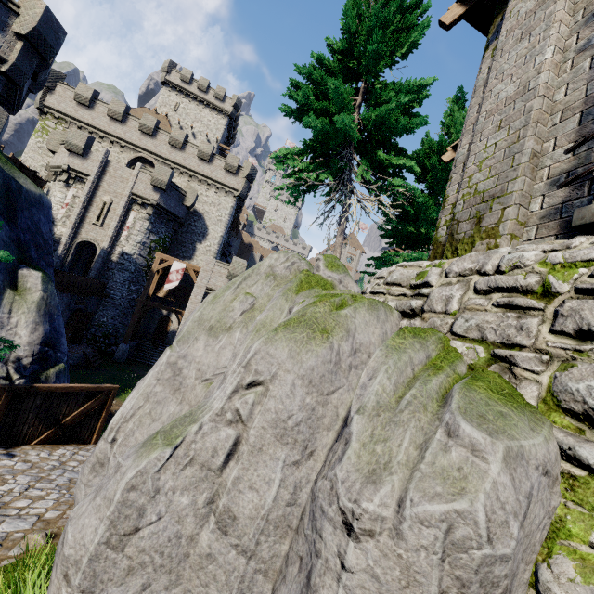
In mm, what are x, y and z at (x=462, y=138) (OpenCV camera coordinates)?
(2874, -2745, 5152)

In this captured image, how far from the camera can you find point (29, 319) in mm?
12078

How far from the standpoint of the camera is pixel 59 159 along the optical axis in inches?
1024

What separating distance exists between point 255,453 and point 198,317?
4625 millimetres

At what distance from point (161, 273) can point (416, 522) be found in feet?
100

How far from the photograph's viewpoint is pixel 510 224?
3469 mm

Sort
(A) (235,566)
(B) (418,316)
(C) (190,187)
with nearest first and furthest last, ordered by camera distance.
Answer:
(A) (235,566), (B) (418,316), (C) (190,187)

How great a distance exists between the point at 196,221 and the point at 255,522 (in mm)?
33650

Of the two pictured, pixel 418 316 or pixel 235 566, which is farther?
pixel 418 316

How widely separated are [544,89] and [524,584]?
196 inches

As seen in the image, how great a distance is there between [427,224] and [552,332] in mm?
10781

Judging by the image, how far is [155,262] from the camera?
1025 inches

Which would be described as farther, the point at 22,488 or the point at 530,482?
the point at 22,488

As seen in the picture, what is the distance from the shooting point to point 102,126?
29766 millimetres

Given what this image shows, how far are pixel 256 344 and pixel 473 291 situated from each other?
2366 mm

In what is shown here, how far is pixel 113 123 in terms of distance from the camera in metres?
30.1

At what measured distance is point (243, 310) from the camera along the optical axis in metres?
6.87

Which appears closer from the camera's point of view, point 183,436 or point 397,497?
point 397,497

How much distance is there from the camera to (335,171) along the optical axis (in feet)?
32.7

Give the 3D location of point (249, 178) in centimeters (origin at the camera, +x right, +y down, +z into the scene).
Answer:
(-546, -1351, 3391)

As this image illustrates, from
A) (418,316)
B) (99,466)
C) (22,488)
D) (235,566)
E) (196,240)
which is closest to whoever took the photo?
(235,566)

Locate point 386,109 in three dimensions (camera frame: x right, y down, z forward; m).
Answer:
(2.64, -5.55, 8.77)

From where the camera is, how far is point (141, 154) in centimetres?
3094
